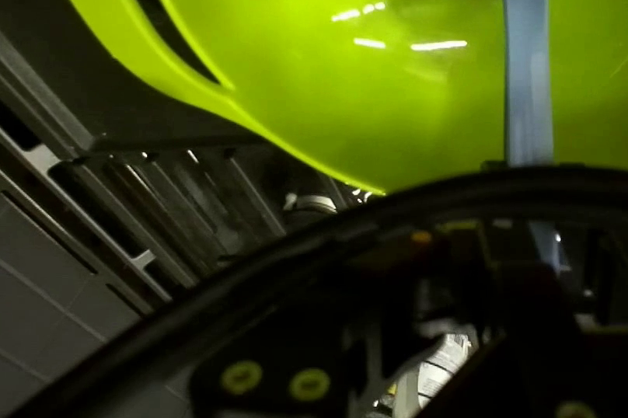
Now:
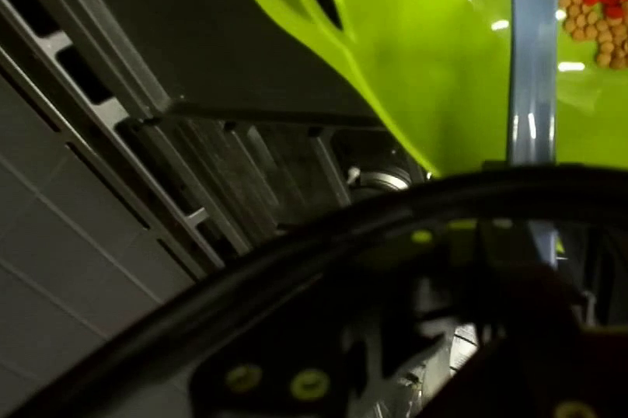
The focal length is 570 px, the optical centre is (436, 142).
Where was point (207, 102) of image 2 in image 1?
[127, 137]
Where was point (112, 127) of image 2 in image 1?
[45, 172]
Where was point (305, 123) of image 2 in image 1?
[218, 145]
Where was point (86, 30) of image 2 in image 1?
[3, 78]
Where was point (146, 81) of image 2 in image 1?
[67, 122]
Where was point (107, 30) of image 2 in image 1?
[22, 76]
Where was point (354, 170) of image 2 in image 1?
[291, 195]
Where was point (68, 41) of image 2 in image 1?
out of view
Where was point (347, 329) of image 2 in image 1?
on the gripper
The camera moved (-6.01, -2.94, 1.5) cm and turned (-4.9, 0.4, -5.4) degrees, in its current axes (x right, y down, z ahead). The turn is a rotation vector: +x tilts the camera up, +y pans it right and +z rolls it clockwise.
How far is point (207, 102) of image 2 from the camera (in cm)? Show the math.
Match in image 1: (127, 137)
Lens distortion: small
Corrected for the turn = (127, 137) rotated by (4.9, -0.4, 5.4) degrees = (124, 58)
Parallax in x = 124 - 207 = -83 px
Pixels from centre = 124 - 436 = -312 px
Depth = (focal length * move right - pixels from centre * move ahead) / parallax = (570 * (-6.01) - (-312) * 1.5) / (-83) = (-3425.7 - (-468)) / (-83) = -2957.7 / (-83) = 35.6 cm
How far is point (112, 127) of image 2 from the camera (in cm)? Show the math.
Match in image 1: (45, 172)
Lens distortion: small
Corrected for the turn = (45, 172) rotated by (4.9, -0.4, 5.4) degrees = (40, 86)
Parallax in x = 40 - 112 = -72 px
Pixels from centre = 40 - 436 = -396 px
Depth = (focal length * move right - pixels from centre * move ahead) / parallax = (570 * (-6.01) - (-396) * 1.5) / (-72) = (-3425.7 - (-594)) / (-72) = -2831.7 / (-72) = 39.3 cm
